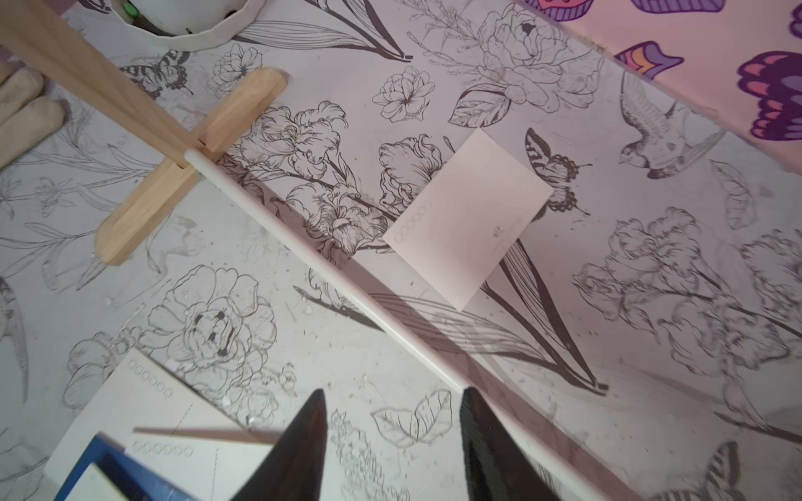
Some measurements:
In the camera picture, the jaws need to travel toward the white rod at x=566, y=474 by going down.
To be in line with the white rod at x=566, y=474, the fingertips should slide five inches to the right.
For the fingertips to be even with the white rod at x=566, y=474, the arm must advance two inches.
